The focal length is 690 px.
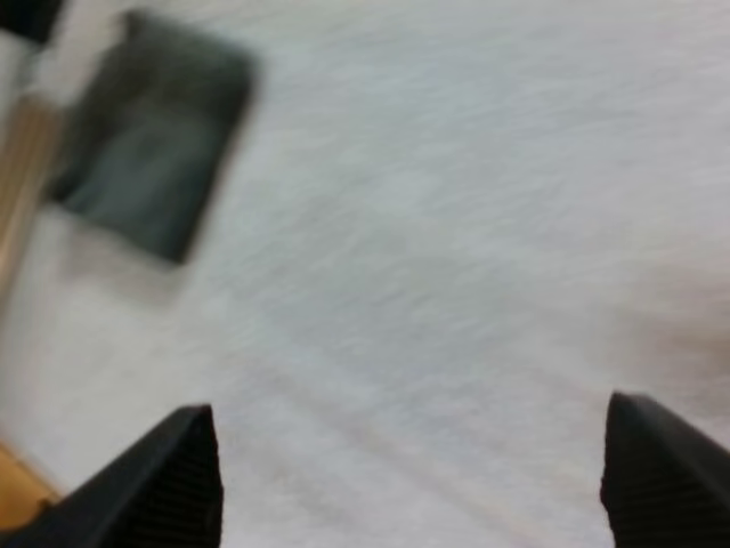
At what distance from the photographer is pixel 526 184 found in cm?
35.5

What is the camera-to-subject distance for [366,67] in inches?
16.66

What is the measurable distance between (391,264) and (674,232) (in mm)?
146

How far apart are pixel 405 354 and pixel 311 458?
8.3 centimetres

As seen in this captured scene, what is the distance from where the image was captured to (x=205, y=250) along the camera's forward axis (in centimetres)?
47.0

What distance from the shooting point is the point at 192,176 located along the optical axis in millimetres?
469

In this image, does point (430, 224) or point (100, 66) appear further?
point (100, 66)

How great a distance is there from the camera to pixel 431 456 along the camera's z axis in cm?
35.8

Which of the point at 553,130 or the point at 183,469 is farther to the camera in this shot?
the point at 553,130

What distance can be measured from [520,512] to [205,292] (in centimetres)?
24.7

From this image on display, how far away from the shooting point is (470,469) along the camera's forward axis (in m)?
0.346

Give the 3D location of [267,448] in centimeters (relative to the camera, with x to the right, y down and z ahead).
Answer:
(-6.3, 9.7, 41.5)

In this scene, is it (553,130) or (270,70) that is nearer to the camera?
(553,130)

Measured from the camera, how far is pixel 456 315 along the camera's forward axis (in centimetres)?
36.3

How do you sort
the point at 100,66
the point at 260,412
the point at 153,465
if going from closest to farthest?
the point at 153,465 < the point at 260,412 < the point at 100,66

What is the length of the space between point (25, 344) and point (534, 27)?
0.447 meters

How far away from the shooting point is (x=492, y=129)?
1.217ft

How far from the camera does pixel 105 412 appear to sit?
496 millimetres

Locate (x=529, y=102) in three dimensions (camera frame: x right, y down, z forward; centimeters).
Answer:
(8.1, -9.5, 36.2)

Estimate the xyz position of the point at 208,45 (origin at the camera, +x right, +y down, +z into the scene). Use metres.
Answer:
(-0.117, -0.170, 0.496)

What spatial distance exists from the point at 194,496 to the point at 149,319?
16.24 inches

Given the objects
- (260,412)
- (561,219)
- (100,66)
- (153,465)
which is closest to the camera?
(153,465)

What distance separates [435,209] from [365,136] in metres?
0.070
